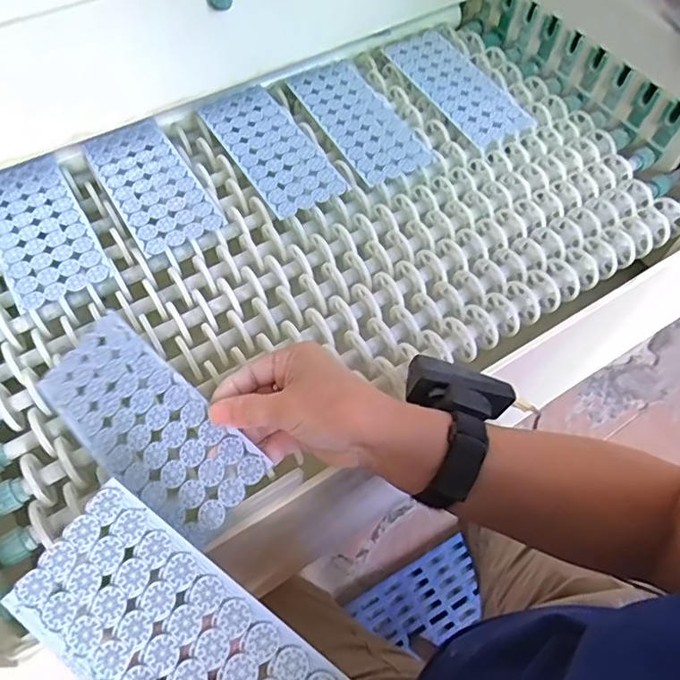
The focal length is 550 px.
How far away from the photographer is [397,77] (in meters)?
0.649

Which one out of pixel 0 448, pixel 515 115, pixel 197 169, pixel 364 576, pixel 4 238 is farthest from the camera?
pixel 364 576

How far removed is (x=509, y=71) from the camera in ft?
2.167

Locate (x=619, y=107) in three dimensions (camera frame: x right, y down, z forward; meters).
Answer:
(0.309, -0.257, 0.611)

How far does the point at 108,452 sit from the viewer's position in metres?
0.378

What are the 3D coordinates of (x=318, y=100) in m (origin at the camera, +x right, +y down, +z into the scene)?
(-0.024, -0.263, 0.607)

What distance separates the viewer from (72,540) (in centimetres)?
31.0

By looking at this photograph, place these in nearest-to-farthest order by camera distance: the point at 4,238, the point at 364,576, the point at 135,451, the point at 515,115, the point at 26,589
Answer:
the point at 26,589, the point at 135,451, the point at 4,238, the point at 515,115, the point at 364,576

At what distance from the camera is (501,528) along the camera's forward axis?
37.5 cm

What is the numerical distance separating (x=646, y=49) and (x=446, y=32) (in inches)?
9.73

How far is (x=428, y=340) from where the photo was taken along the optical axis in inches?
18.46

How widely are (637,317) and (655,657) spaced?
0.781 meters

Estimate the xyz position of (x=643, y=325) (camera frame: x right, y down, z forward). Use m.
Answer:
(0.494, -0.024, 0.900)

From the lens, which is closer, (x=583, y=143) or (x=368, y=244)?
(x=368, y=244)

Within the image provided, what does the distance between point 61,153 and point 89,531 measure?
431 millimetres

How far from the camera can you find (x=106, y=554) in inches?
12.13

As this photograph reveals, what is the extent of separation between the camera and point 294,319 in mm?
479

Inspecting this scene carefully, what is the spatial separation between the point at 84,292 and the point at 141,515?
239mm

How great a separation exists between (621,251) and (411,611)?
3.066ft

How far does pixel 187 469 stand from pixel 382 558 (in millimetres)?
1013

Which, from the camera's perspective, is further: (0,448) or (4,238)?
(4,238)

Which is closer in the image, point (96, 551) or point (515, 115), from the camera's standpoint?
point (96, 551)

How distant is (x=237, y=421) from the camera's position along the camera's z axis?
14.17 inches
